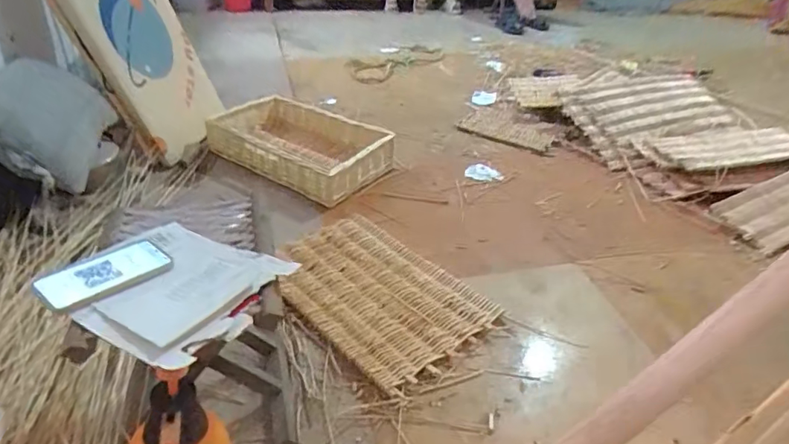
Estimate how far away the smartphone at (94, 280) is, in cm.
70.1
